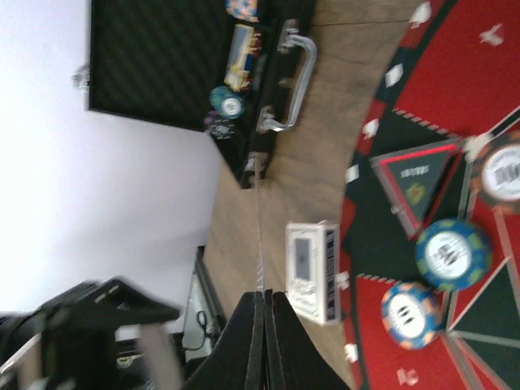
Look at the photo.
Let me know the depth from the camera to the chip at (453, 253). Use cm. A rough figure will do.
The camera is 18 centimetres from the chip at (453, 253).
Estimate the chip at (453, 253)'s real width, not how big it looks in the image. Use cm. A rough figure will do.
Roughly 4 centimetres.
